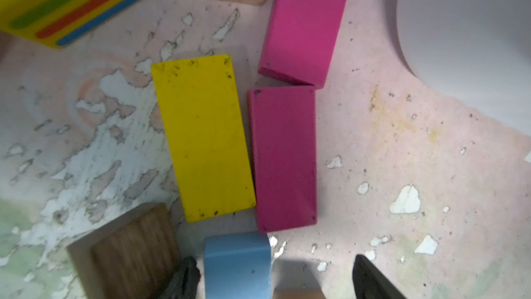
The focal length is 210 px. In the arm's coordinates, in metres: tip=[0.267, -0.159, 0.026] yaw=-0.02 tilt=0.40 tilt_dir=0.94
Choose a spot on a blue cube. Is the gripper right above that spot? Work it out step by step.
Blue cube: pixel (236, 254)
Spot straight below the gripper: (274, 258)
Gap right in the image ≈ -0.016 m
Gap up in the image ≈ 0.005 m
Image right, in the arm's axes = (cos(yaw), sin(yaw)) = (cos(-0.02), sin(-0.02)) = (1.000, -0.020)
Image up, in the arm's axes = (-sin(yaw), cos(yaw)) = (0.020, 1.000)
Move = gap right × image right + gap up × image up = -0.016 × (1.000, -0.020) + 0.005 × (0.020, 1.000) = (-0.016, 0.005) m
Goal = tip + move = (0.267, -0.159) + (-0.016, 0.005) = (0.251, -0.154) m
Distance to move = √((-0.016)² + 0.005²) = 0.017 m
Lined up (within 0.02 m)? 0.017 < 0.02, so yes
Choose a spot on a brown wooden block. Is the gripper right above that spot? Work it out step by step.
Brown wooden block: pixel (126, 256)
Spot straight below the gripper: (274, 258)
Gap right in the image ≈ -0.055 m
Gap up in the image ≈ 0.015 m
Image right, in the arm's axes = (cos(yaw), sin(yaw)) = (cos(-0.02), sin(-0.02)) = (1.000, -0.020)
Image up, in the arm's axes = (-sin(yaw), cos(yaw)) = (0.020, 1.000)
Move = gap right × image right + gap up × image up = -0.055 × (1.000, -0.020) + 0.015 × (0.020, 1.000) = (-0.055, 0.016) m
Goal = tip + move = (0.267, -0.159) + (-0.055, 0.016) = (0.212, -0.143) m
Distance to move = √((-0.055)² + 0.016²) = 0.057 m
Lined up (within 0.02 m)? 0.057 ≥ 0.02, so no
